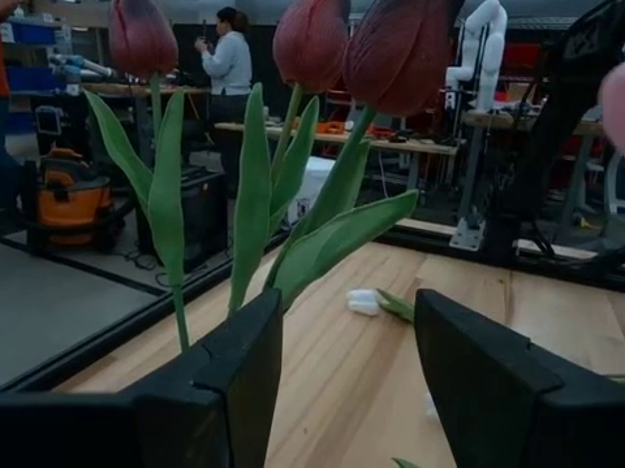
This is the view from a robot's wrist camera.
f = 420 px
how much further does the gripper need to advance to be level with the thin green stem at pixel x=156, y=77
Roughly is fine. Answer: 6 inches
Is the gripper to the left of the leaf at pixel x=251, y=221 in the image? (Y/N) Answer: N
Check whether the end effector's approach axis comes within 1.8 inches of the thin green stem at pixel x=156, y=77. (Y/N) Answer: N
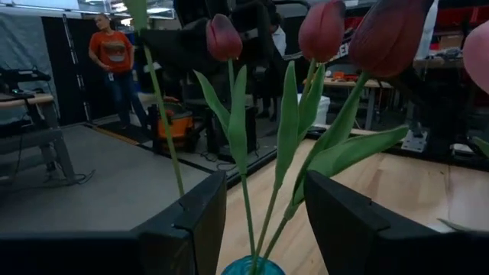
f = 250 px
how much further does the gripper need to advance to be level with the green stem at pixel x=147, y=50
Roughly is fine. Answer: 6 inches
Is the gripper to the left of the leaf at pixel x=362, y=146 in the image? (Y/N) Answer: Y
